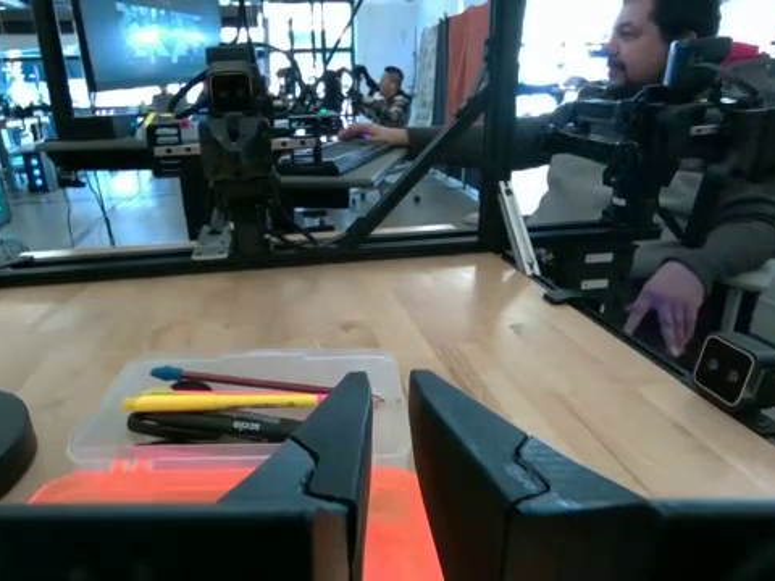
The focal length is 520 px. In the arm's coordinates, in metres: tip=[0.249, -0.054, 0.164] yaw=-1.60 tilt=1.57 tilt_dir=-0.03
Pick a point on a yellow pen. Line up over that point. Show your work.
Yellow pen: pixel (176, 402)
Spot straight below the gripper: below the picture
Error right in the picture ≈ -0.132 m
Error up in the picture ≈ 0.238 m
Picture right, in the arm's axes = (cos(yaw), sin(yaw)) = (cos(-1.60), sin(-1.60)) = (-0.029, -1.000)
Picture up, in the arm's axes = (-sin(yaw), cos(yaw)) = (1.000, -0.029)
Move = error right × picture right + error up × picture up = -0.132 × (-0.029, -1.000) + 0.238 × (1.000, -0.029) = (0.242, 0.125) m
Target = tip + move = (0.249, -0.054) + (0.242, 0.125) = (0.491, 0.071) m
Length of the move = √(0.242² + 0.125²) = 0.272 m
Lined up already (within 0.02 m)? 0.272 ≥ 0.02, so no
